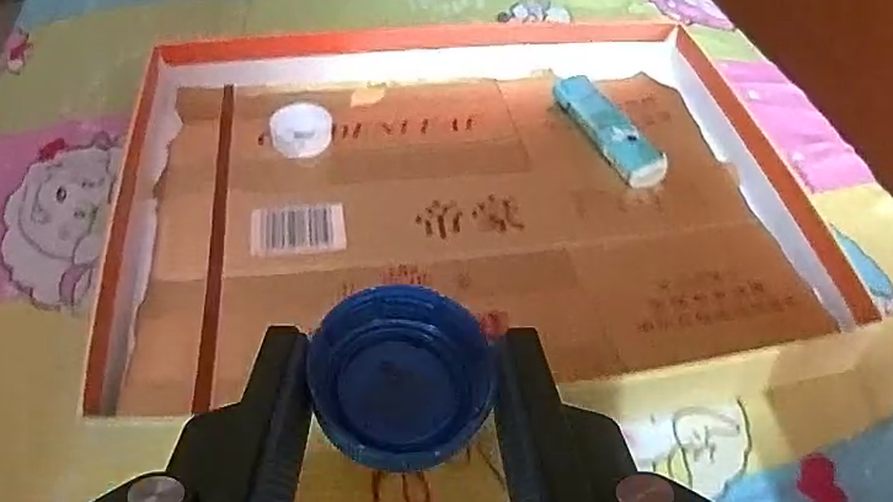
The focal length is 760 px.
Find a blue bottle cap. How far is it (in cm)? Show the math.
Position in the image: (404, 378)
Edge pixels: (395, 474), (406, 285)
Span in pixels = √((406 − 395)² + (474 − 285)²) = 189 px
Real span ≈ 3.1 cm
Distance = focal length × real span ÷ span in pixels = 760 × 3.1 ÷ 189 = 12.5 cm
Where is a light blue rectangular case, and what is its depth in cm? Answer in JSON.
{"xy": [609, 129], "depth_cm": 37.5}
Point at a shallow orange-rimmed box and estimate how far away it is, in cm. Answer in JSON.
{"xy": [127, 197], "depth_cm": 31.2}
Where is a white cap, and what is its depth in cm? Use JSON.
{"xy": [299, 129], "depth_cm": 36.9}
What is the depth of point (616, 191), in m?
0.36
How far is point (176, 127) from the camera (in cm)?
38.4
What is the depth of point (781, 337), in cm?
27.6
